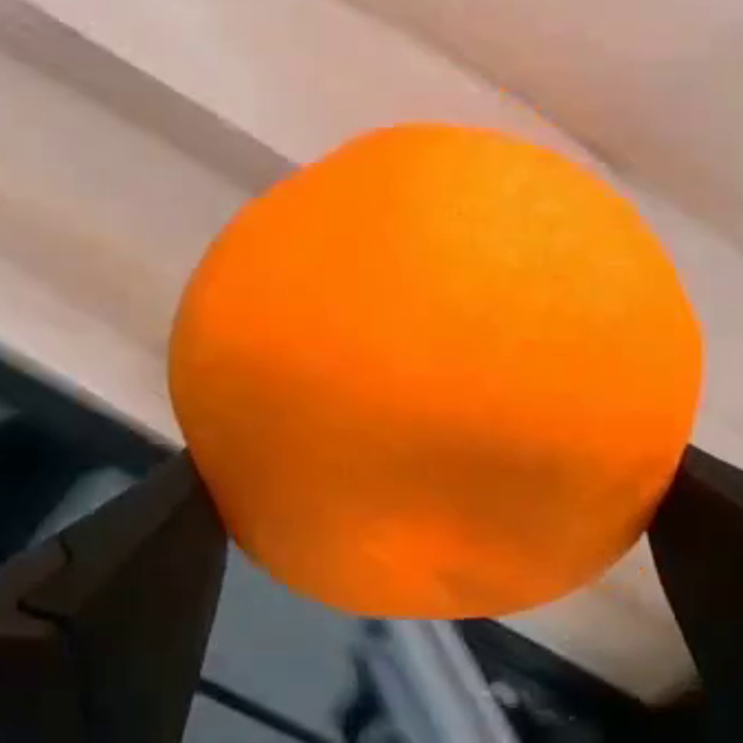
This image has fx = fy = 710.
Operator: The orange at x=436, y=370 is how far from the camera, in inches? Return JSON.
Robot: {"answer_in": 3.2}
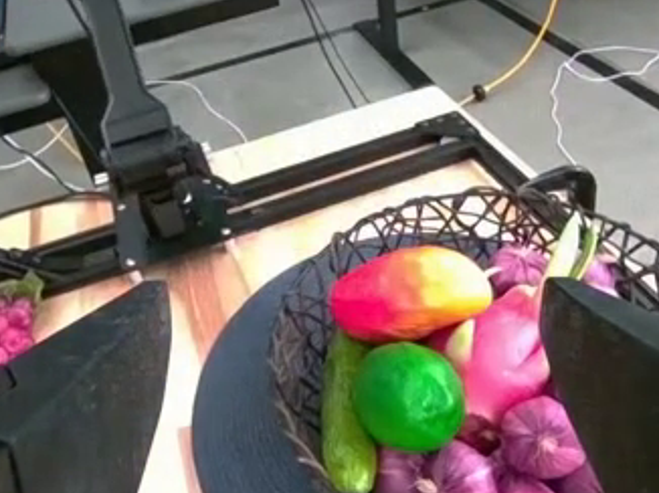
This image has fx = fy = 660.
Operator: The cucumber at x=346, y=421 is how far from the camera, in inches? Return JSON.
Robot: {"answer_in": 16.9}
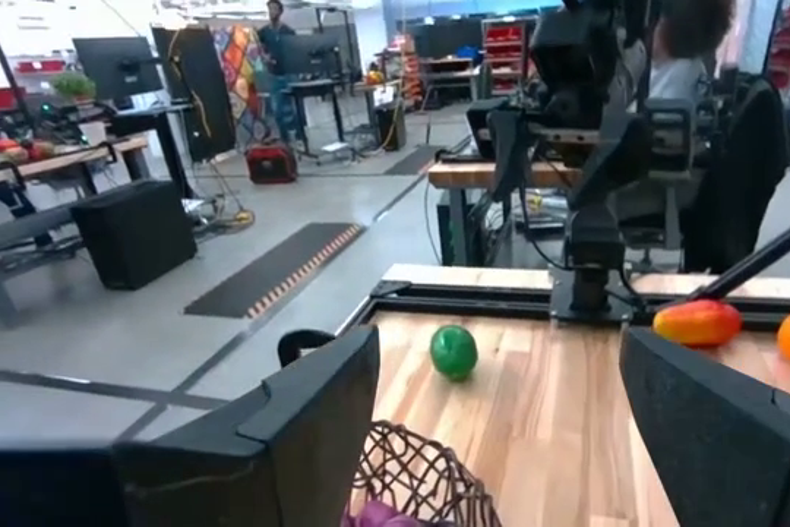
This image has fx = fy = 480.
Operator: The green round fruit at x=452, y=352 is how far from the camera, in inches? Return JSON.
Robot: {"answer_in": 25.4}
